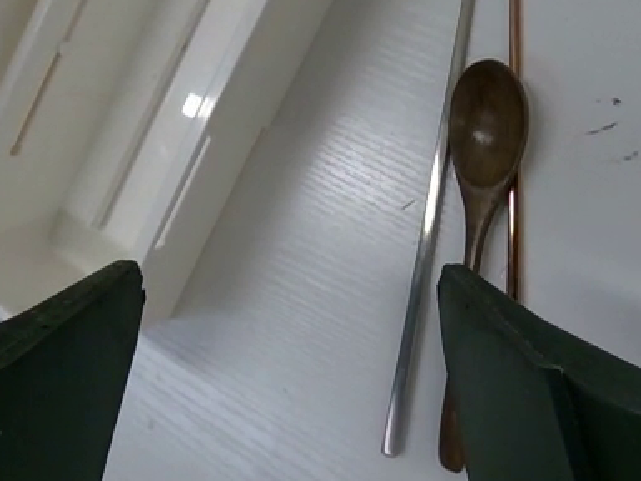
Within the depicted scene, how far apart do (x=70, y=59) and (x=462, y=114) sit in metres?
0.158

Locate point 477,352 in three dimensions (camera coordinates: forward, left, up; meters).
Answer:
(0.117, -0.027, -0.019)

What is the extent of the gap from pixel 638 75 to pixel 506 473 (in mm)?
196

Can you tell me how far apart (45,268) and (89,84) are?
0.277 feet

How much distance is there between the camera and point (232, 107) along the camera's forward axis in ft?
0.823

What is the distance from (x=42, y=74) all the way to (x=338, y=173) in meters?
0.126

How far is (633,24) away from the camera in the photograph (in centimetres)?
24.4

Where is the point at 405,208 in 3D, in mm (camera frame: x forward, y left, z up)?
(274, -35, 14)

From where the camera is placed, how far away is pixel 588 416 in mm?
71

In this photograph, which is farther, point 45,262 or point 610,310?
point 45,262

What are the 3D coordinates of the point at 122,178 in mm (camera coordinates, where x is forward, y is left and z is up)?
(309, 95, 30)

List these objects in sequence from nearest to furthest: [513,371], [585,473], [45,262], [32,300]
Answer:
[585,473], [513,371], [32,300], [45,262]

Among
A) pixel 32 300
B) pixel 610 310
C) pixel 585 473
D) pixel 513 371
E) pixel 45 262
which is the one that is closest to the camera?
pixel 585 473

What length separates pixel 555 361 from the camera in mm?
90

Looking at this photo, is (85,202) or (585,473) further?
(85,202)

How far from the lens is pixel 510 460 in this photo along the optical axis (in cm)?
9.9

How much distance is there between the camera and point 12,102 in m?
0.240

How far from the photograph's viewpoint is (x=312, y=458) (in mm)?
288

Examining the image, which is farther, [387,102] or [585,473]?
[387,102]

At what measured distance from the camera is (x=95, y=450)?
0.403 feet

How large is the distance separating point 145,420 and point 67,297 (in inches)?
8.42

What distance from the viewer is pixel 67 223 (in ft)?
1.026

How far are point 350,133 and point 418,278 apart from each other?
68mm
